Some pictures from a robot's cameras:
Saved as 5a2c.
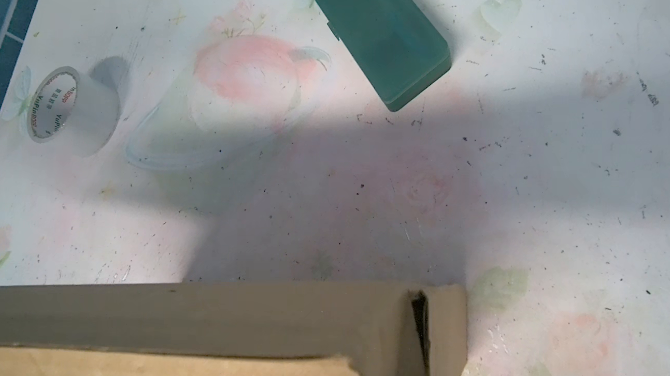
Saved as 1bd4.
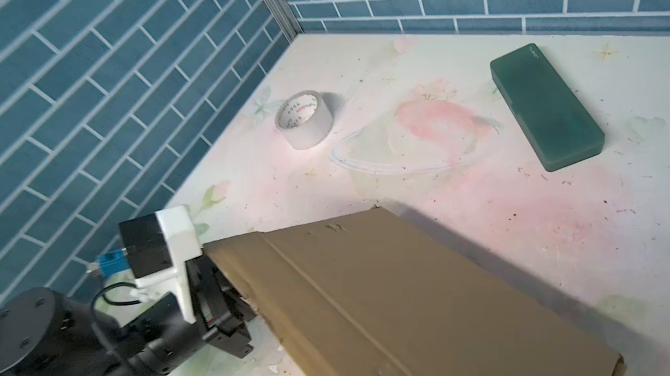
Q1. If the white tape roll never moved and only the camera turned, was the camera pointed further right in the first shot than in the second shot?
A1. yes

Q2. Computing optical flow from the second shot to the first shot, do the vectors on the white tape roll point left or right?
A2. left

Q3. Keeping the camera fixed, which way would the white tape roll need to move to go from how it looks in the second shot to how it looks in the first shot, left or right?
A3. left

